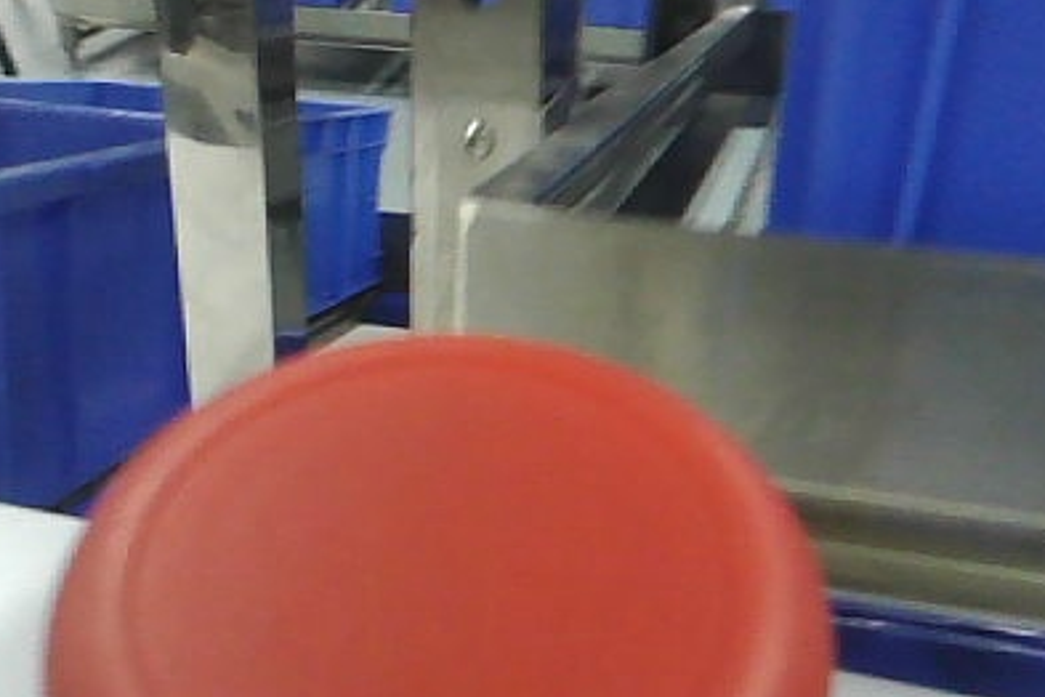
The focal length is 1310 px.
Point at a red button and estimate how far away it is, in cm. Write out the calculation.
Location: (442, 655)
Edges: (51, 673), (828, 673)
Span in the image = 828 − 51 = 777 px
Real span ≈ 4.2 cm
Distance from the camera = focal length × real span ÷ span in the image = 1310 × 4.2 ÷ 777 = 7.1 cm
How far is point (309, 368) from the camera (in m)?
0.09
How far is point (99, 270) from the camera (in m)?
0.59
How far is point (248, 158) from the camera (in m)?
0.48
